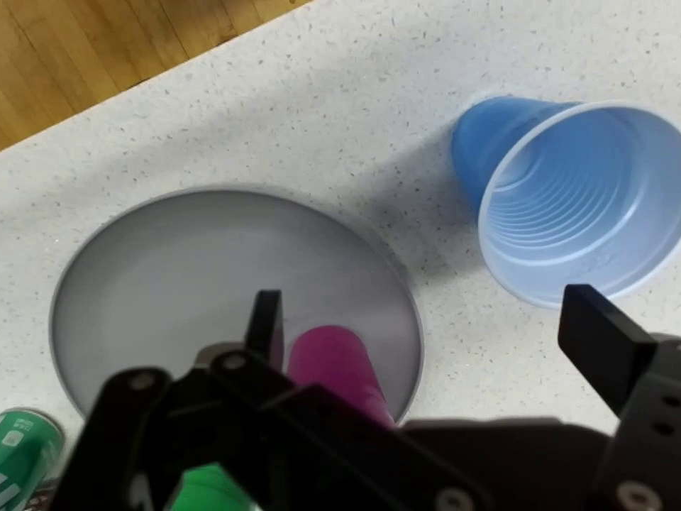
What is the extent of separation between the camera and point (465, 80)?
11.98 inches

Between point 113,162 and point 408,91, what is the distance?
0.187 meters

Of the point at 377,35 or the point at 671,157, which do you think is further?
the point at 377,35

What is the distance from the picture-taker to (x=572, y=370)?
40.4cm

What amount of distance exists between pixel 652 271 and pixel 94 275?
0.322 metres

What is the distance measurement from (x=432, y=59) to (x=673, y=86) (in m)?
0.144

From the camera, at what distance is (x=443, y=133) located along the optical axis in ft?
1.043

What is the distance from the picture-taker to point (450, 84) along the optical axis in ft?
1.001

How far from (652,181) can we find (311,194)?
0.608 ft

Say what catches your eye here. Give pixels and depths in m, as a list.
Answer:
- blue cup [582,205]: 0.277 m
- purple cup [334,358]: 0.331 m

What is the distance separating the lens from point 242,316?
368mm

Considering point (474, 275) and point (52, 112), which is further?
point (52, 112)

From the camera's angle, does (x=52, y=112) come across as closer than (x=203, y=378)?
No

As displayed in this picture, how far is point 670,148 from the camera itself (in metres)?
0.217

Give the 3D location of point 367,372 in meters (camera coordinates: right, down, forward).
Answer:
(0.017, 0.075, 0.335)

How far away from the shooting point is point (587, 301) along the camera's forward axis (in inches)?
5.78

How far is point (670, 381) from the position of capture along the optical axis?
0.325 feet

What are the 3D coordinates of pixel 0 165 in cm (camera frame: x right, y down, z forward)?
(-21.3, -5.7, 31.7)
